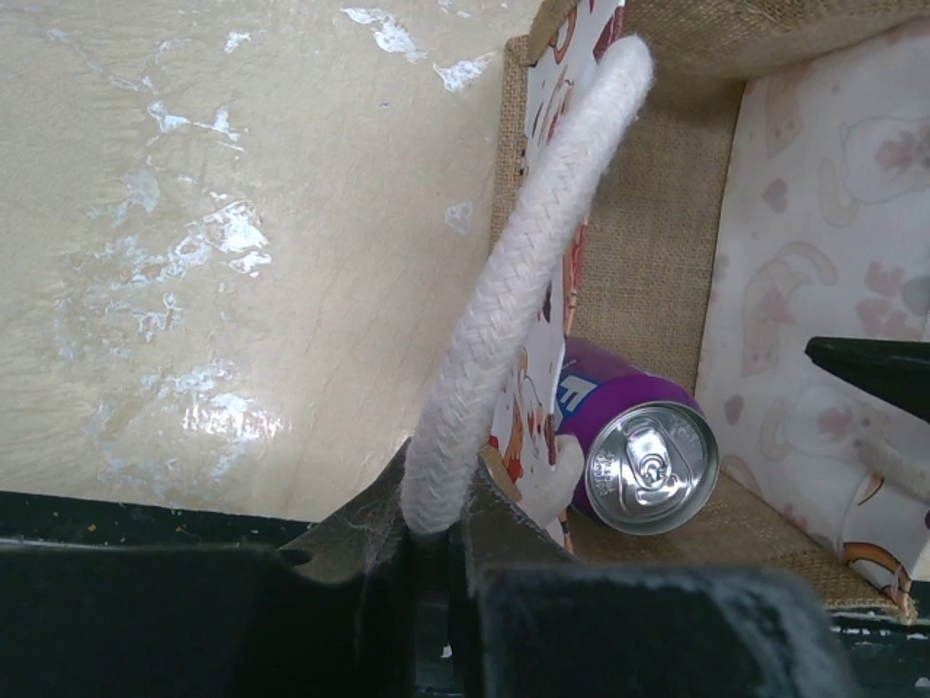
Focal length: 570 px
how far in front of the tool tip is the purple can at pixel x=644, y=435, along the approach
Options: 0.051 m | 0.023 m | 0.075 m | 0.035 m
Answer: 0.035 m
So is the purple can at pixel x=644, y=435 left of the fingers, or right of them?
Options: left | right
Answer: right
